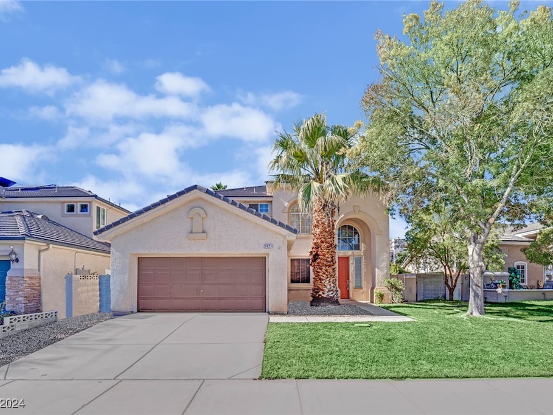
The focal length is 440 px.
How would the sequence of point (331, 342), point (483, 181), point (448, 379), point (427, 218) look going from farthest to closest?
point (427, 218), point (483, 181), point (331, 342), point (448, 379)

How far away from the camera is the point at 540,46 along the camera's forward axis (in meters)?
14.6

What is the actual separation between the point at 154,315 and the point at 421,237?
13078mm

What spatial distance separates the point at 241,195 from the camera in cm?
2282

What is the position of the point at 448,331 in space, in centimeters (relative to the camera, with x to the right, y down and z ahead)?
(489, 355, 1235)

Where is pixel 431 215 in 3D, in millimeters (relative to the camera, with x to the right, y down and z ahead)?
(6676, 354, 18649)

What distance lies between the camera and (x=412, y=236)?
21897mm

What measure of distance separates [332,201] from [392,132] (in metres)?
3.56

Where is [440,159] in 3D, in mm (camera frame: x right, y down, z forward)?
(6260, -1819, 16512)

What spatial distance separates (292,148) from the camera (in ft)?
58.6

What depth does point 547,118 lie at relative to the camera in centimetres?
1371

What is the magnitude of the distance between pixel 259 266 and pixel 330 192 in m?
3.97

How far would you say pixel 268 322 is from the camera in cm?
1387

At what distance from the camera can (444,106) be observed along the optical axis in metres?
15.8

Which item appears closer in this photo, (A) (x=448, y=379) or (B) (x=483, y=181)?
(A) (x=448, y=379)

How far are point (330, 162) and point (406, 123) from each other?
3.38m

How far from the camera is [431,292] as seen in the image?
904 inches

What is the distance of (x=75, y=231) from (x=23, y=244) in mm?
6828

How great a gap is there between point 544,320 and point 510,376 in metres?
8.82

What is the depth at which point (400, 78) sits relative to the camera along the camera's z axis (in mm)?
17152

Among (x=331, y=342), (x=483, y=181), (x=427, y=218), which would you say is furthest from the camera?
(x=427, y=218)

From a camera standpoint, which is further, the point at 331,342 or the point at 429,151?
the point at 429,151

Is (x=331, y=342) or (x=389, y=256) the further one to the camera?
(x=389, y=256)
